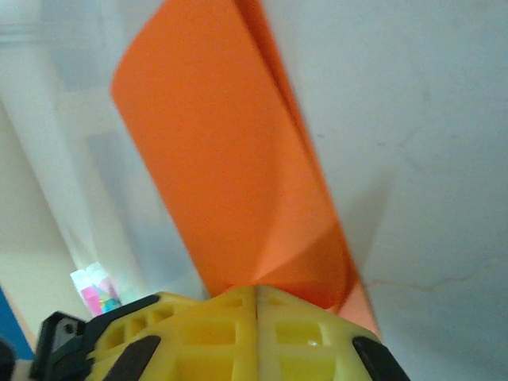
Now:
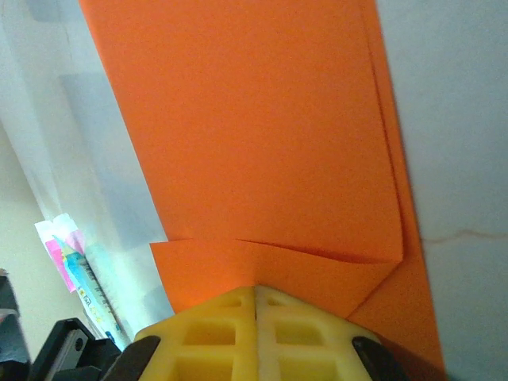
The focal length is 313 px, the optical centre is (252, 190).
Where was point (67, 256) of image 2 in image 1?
[105, 303]
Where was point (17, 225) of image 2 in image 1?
[53, 276]
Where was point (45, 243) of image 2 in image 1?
[81, 290]
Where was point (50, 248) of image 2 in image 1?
[86, 295]
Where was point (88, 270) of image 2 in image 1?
hidden
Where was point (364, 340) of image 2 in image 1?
on the gripper
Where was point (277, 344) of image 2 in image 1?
on the gripper
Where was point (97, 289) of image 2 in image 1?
hidden
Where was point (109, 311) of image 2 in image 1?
hidden
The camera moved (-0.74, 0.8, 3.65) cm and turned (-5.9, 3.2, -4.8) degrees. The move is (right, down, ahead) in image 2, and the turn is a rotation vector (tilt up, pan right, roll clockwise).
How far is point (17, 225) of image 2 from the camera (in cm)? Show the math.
Match in image 1: (53, 276)
Lens distortion: small
With the camera's turn undone = (53, 276) rotated by (5.9, -3.2, 4.8) degrees = (27, 227)
Disparity in x = 27 − 17 = 10 px
Pixels from centre = 27 − 252 = -225 px
Depth = (focal length × move right − pixels from centre × move ahead) / disparity = (313 × (-0.74) − (-225) × 3.65) / 10 = (-231.62 − (-821.25)) / 10 = 589.63 / 10 = 59.0 cm
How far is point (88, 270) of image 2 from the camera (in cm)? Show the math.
Match in image 1: hidden, so can't triangulate
Depth by eye ≈ 34.9 cm
